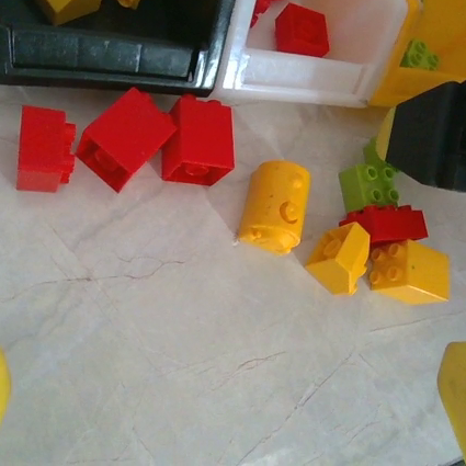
In relation to the lime green brick seen at (365,185), is the small red plastic brick seen at (132,131) right or left in the image? Answer: left
Which direction, right or left, gets the black bin seen at (163,46) over to the yellow cylinder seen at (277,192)? Answer: right
Would the gripper fingertips overshoot the yellow cylinder given a forward move of 40 centimeters? Answer: yes
